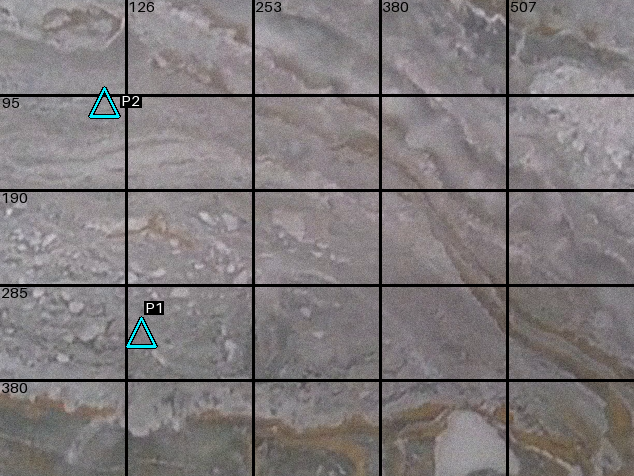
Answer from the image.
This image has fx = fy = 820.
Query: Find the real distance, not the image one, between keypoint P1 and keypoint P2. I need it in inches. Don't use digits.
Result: three inches
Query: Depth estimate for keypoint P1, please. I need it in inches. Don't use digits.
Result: eight inches
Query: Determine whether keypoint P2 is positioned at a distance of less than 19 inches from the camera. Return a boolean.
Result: true
